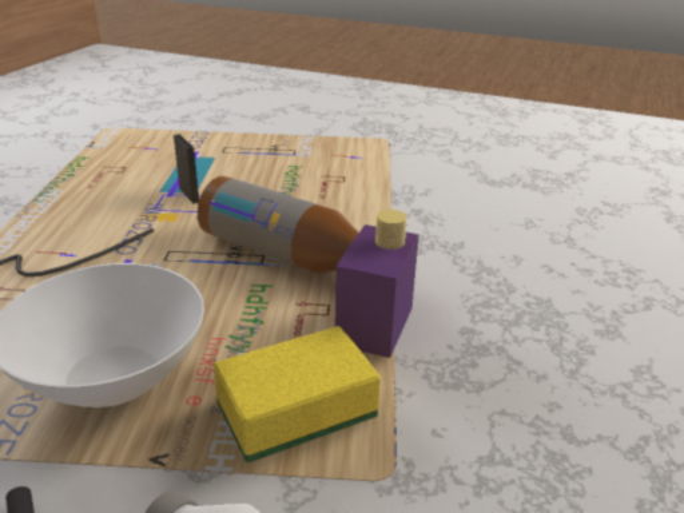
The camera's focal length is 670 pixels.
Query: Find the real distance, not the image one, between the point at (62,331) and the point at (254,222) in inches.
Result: 7.7
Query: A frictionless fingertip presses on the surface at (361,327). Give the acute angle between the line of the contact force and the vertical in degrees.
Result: 90
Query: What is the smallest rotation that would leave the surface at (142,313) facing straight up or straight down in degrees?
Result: 50
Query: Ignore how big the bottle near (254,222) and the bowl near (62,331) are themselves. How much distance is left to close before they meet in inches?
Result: 4.7
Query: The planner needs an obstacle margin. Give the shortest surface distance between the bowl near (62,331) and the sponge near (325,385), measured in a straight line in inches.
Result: 0.8
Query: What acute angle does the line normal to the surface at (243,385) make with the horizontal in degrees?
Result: 90
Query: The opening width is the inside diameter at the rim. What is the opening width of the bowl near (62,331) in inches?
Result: 5.6
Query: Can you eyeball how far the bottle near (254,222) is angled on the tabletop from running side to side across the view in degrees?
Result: 32
